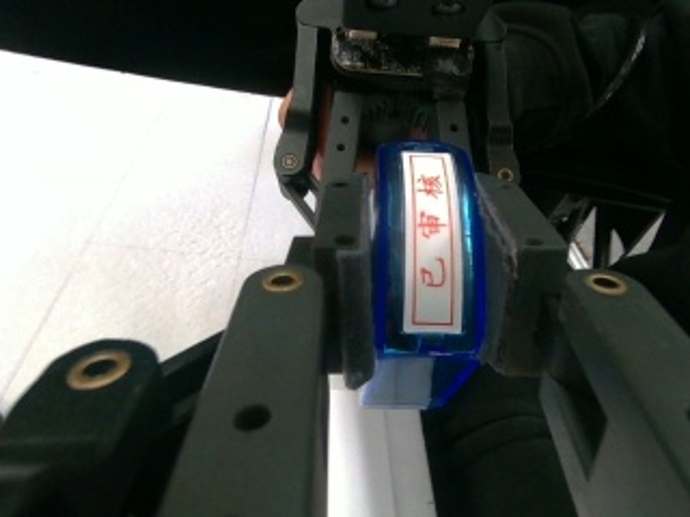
Locate the blue stamp and estimate the distance from the camera (meters).
Answer:
(430,268), 0.08 meters
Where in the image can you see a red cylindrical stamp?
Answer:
Red cylindrical stamp not visible.
Quick one: depth of the point at (76,110) in meters? A rough figure will do. Digits only.
Answer:
0.41
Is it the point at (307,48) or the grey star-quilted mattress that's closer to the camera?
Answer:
Not in view.
